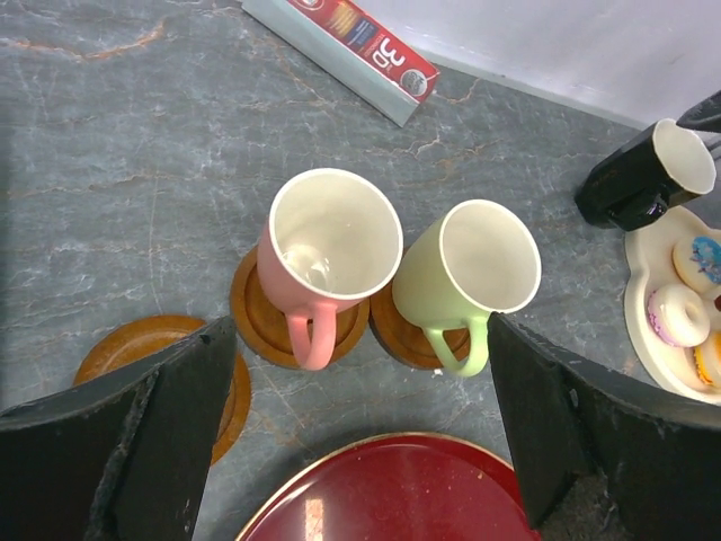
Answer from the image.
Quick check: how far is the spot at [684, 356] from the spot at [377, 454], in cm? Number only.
38.3
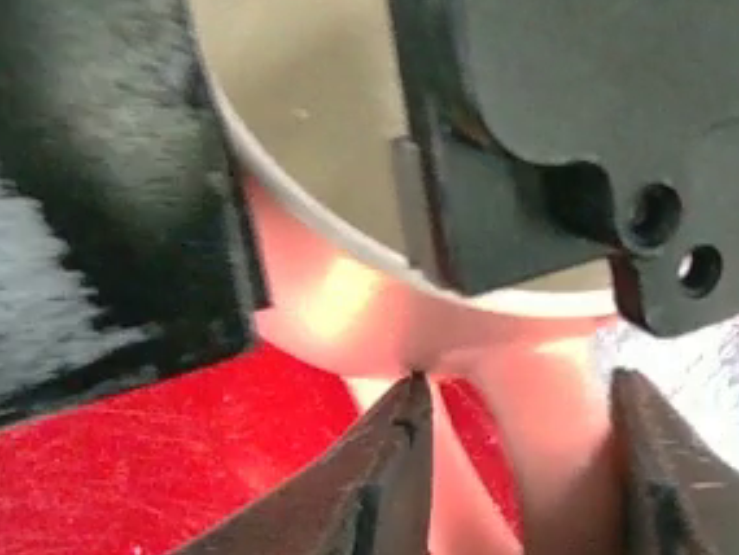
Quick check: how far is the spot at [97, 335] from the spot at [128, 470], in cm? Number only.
22.3
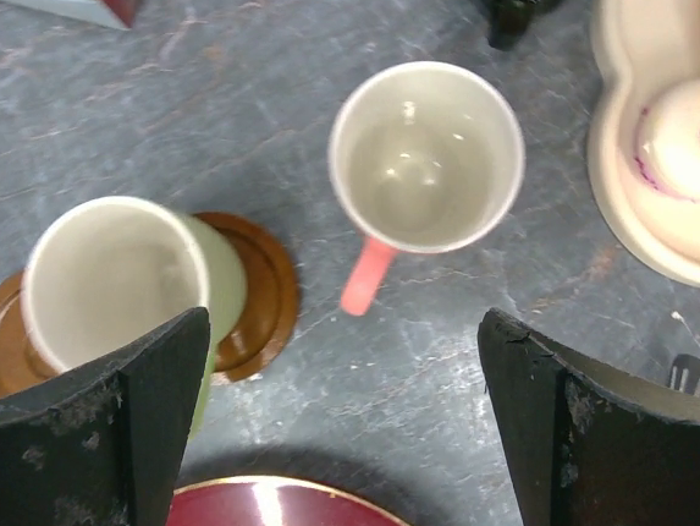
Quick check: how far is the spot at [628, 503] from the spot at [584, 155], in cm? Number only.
27.2
